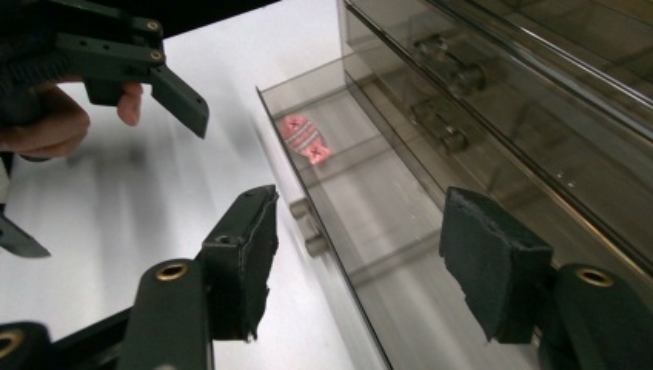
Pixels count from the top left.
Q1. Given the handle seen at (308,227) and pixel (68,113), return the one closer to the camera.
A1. The handle seen at (308,227).

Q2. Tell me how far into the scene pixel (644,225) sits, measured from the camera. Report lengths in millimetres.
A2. Approximately 91 mm.

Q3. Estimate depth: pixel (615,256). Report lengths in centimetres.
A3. Approximately 10.2 cm.

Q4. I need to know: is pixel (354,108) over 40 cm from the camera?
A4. No.

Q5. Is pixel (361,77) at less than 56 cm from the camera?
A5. Yes.

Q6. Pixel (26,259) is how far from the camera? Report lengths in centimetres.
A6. Approximately 21.6 cm.

